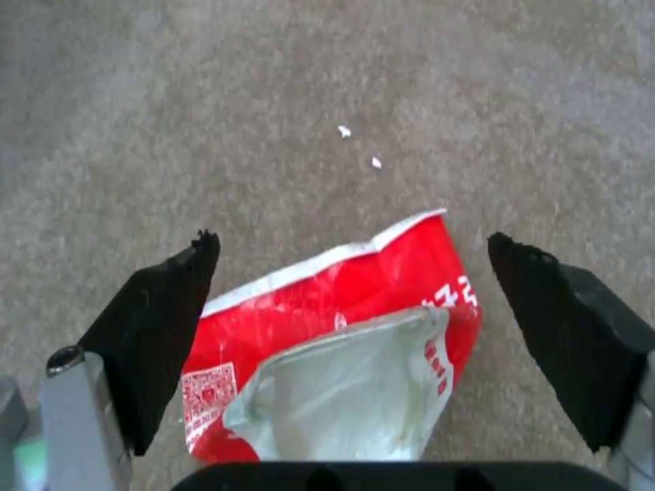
Of pixel x=556, y=168 and the red-and-white wrapper at x=334, y=342, the one nearer the lens is the red-and-white wrapper at x=334, y=342.
The estimated depth of pixel x=531, y=153 from the camera is 9.2 in.
In the real scene, the red-and-white wrapper at x=334, y=342 and pixel x=448, y=86 are separated by 7.7 in, point to point.
